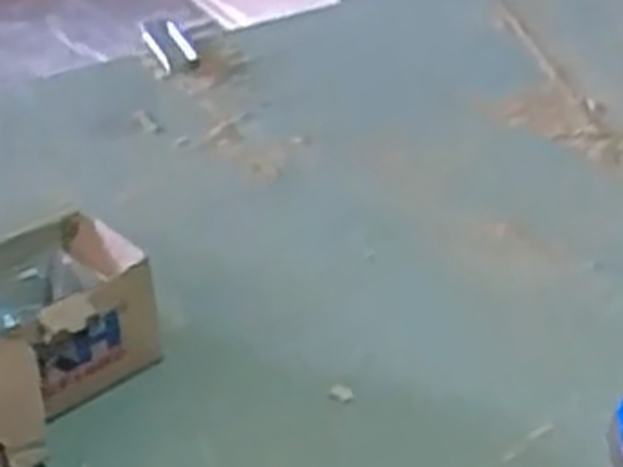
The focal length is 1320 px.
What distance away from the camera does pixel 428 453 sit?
88.2 cm

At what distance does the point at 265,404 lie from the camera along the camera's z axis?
3.103 feet

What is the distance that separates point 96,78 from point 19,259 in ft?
1.693

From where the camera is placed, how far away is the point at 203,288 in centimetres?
105.7

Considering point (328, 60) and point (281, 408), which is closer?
point (281, 408)

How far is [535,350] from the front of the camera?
0.962 meters

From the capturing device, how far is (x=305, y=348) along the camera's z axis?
99.3 centimetres

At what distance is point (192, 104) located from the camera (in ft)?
4.581

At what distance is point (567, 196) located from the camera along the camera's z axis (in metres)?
1.178

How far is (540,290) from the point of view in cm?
103.1

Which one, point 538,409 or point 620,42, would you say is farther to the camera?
point 620,42

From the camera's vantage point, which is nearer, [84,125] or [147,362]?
[147,362]

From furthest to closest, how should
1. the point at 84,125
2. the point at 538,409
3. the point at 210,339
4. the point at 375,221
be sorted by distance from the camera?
1. the point at 84,125
2. the point at 375,221
3. the point at 210,339
4. the point at 538,409

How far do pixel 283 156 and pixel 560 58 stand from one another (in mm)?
342

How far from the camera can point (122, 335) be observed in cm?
95.0

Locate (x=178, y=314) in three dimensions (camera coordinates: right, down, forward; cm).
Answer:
(-10.4, 6.3, 103.2)

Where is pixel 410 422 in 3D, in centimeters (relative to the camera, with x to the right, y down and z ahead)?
(6.8, 13.0, 91.3)

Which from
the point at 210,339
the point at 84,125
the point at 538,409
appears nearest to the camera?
the point at 538,409

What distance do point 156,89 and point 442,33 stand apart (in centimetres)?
33.5

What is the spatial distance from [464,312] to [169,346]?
0.227 meters

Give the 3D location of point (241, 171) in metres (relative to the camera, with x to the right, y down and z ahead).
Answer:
(-0.068, -0.061, 1.290)

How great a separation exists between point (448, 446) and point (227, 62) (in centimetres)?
72.9

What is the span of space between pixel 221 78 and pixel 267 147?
187 mm
